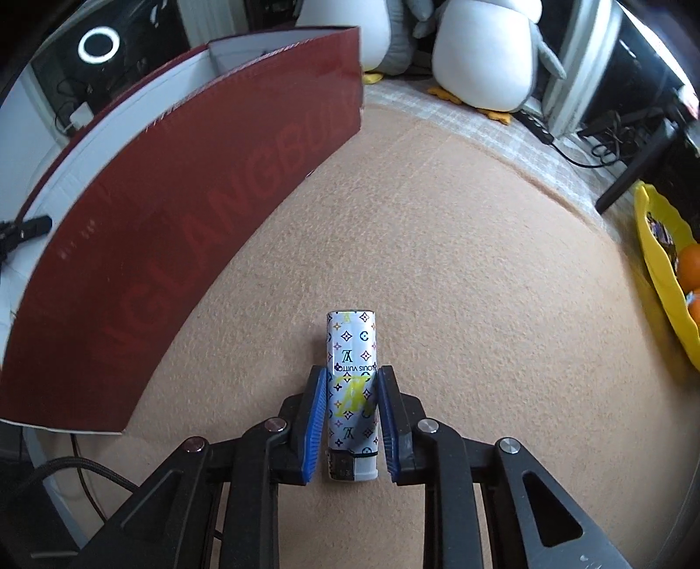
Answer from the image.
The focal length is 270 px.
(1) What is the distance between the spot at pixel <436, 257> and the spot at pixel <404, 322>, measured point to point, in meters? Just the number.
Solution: 0.047
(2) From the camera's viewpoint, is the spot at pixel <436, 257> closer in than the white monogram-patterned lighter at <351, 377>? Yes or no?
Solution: No.
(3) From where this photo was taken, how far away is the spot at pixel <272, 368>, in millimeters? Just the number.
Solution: 136
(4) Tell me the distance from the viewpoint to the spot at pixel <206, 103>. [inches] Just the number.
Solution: 3.2
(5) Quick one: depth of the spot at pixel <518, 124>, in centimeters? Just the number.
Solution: 23.2
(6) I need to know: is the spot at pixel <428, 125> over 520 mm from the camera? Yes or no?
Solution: No.
